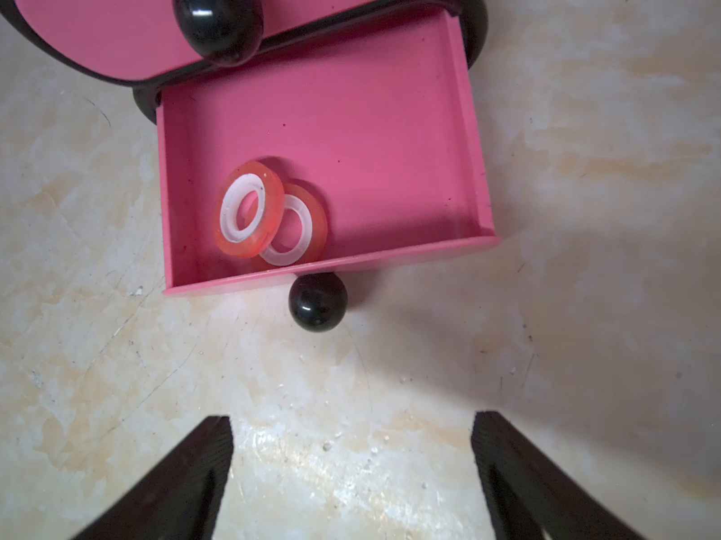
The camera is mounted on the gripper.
Pixel <457, 268> lies at roughly 0.167 m from the camera.
Pixel <699, 229> lies at roughly 0.144 m from the camera.
Pixel <605, 195> lies at roughly 0.155 m from the camera.
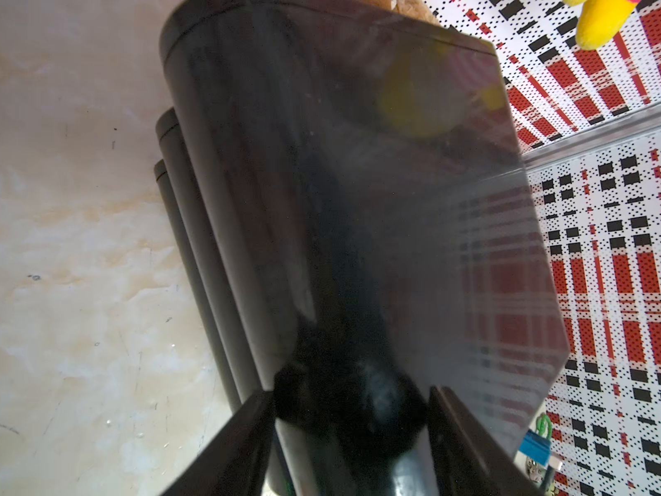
Pixel <315, 67> lies at roughly 0.096 m from the camera.
Pixel <159, 449> lies at roughly 0.206 m from the camera.
Pixel <585, 245> lies at roughly 0.543 m from the camera.
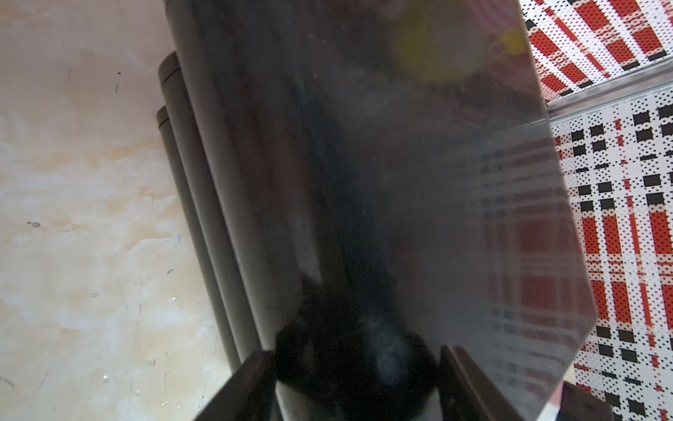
Pixel <102, 404> lies at roughly 0.200 m from the camera.
Pixel <670, 105> lies at roughly 0.469 m from the camera.
Pixel <397, 331> lies at roughly 0.090 m from the camera.
